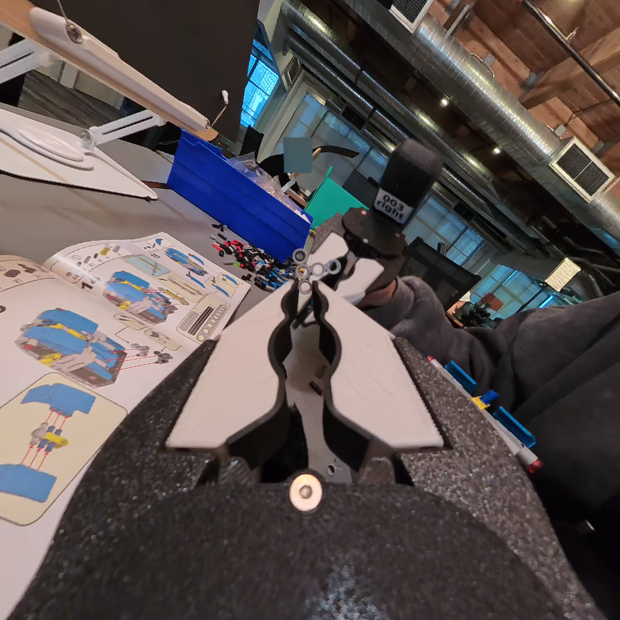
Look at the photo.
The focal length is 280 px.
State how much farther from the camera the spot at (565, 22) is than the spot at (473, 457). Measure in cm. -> Depth difference is 257.7 cm.
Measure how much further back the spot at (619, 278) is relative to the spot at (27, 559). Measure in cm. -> by 431.2 cm
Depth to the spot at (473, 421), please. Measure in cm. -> It's roughly 6.9 cm from the lens.
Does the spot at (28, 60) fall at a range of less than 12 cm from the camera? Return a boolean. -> false
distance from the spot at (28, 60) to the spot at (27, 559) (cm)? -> Roughly 38.0 cm in a straight line.
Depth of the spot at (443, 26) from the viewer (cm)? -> Roughly 309.9 cm from the viewpoint.
